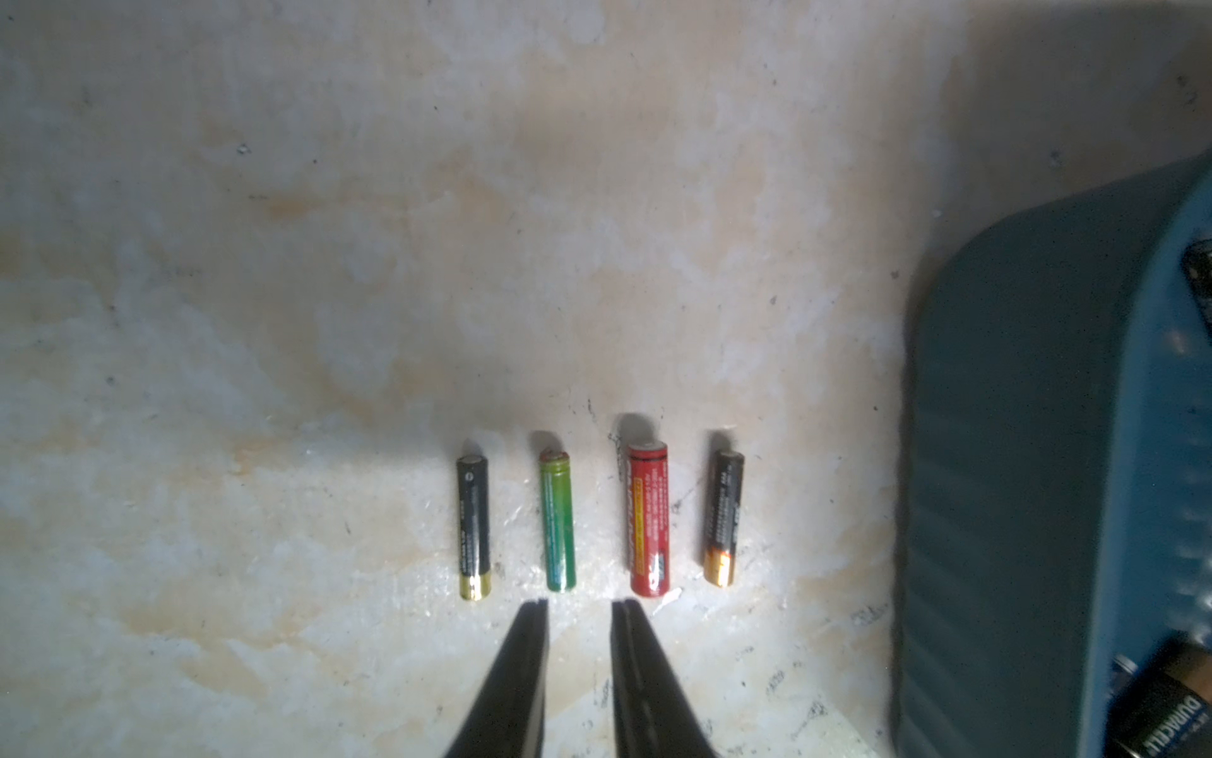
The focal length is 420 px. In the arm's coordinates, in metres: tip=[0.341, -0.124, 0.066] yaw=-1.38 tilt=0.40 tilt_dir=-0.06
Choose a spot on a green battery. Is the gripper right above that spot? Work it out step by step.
Green battery: pixel (553, 462)
Spot straight below the gripper: (577, 531)
Gap right in the picture: about -0.008 m
Gap up in the picture: about 0.023 m
Picture right, in the arm's axes = (cos(yaw), sin(yaw)) = (cos(-1.38), sin(-1.38)) = (0.190, -0.982)
Picture up, in the arm's axes = (-sin(yaw), cos(yaw)) = (0.982, 0.190)
Move = gap right * picture right + gap up * picture up = -0.008 * (0.190, -0.982) + 0.023 * (0.982, 0.190) = (0.021, 0.012) m
Goal = tip + move = (0.341, -0.124) + (0.021, 0.012) = (0.362, -0.112) m
Length of the move = sqrt(0.021^2 + 0.012^2) = 0.024 m
Lined up (within 0.02 m)? 0.024 >= 0.02, so no
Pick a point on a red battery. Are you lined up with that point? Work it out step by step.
Red battery: pixel (650, 453)
Spot straight below the gripper: (577, 531)
Gap right in the picture: about 0.023 m
Gap up in the picture: about 0.026 m
Picture right, in the arm's axes = (cos(yaw), sin(yaw)) = (cos(-1.38), sin(-1.38)) = (0.190, -0.982)
Picture up, in the arm's axes = (-sin(yaw), cos(yaw)) = (0.982, 0.190)
Move = gap right * picture right + gap up * picture up = 0.023 * (0.190, -0.982) + 0.026 * (0.982, 0.190) = (0.030, -0.018) m
Goal = tip + move = (0.341, -0.124) + (0.030, -0.018) = (0.371, -0.142) m
Length of the move = sqrt(0.030^2 + (-0.018)^2) = 0.035 m
Lined up (within 0.02 m)? 0.035 >= 0.02, so no
